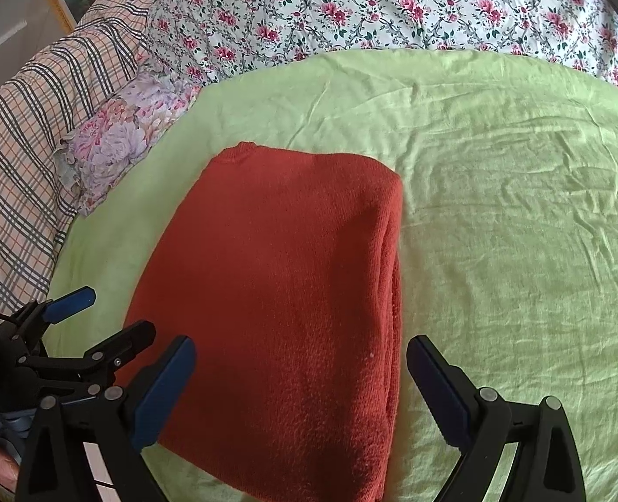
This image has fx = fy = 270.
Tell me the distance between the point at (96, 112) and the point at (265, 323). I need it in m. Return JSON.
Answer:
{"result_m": 0.742}
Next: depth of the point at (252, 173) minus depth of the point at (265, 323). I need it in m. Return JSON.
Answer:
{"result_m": 0.103}
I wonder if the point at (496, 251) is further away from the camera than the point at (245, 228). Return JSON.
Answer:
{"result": false}
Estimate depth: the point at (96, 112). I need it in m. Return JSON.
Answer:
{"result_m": 0.472}
